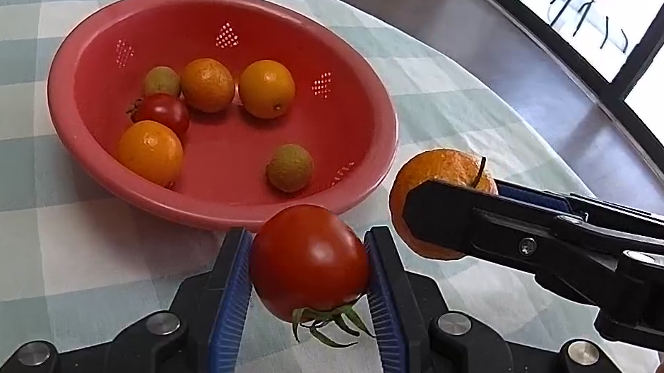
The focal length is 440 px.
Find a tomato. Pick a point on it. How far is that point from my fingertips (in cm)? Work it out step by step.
Where the fingertips would meet: pixel (306, 243), depth ≈ 13.1 cm
Tomato: pixel (309, 261), depth ≈ 10.4 cm
Forward = object depth − fingertip depth = 10.4 − 13.1 = -2.7 cm
Right of the fingertips ≈ 0.1 cm
Down from the fingertips ≈ -0.2 cm
Straight-line distance = √(forward² + right² + down²) = √((-2.7)² + 0.1² + (-0.2)²) = 2.7 cm
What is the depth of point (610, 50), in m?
2.071
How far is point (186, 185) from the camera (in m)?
0.242
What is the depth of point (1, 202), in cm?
18.9
